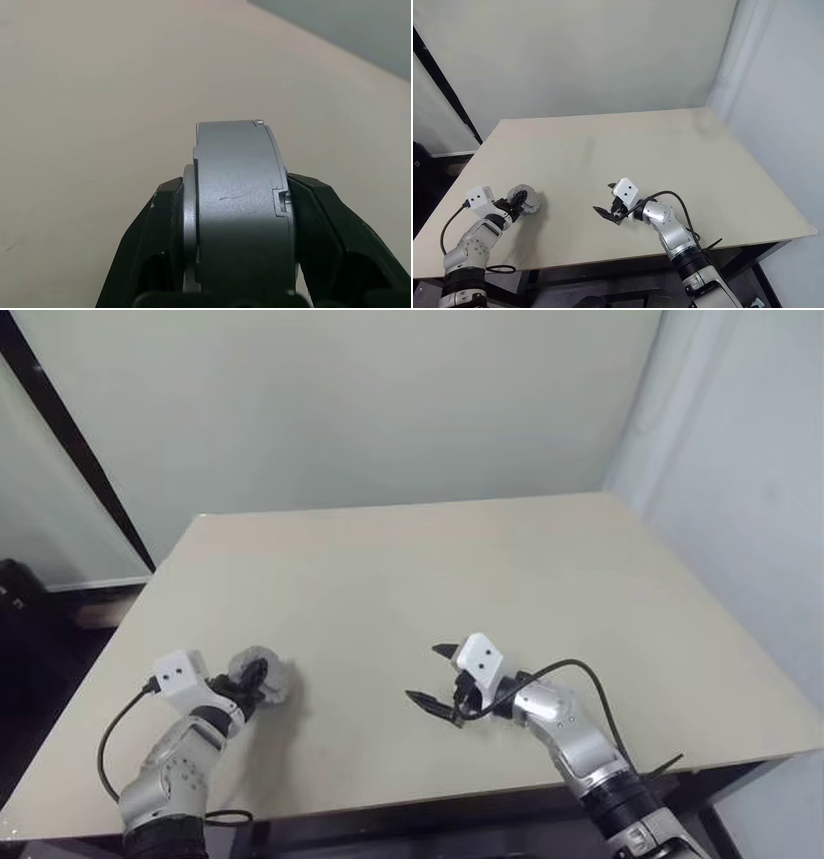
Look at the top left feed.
**Question:** The assembled motor housing at column 238, row 205 less wide than 2.3 centimetres?
**Answer:** No

**Question:** distance camera the assembled motor housing at column 238, row 205
Reply in plain English.
**Answer:** Maybe 7.7 centimetres.

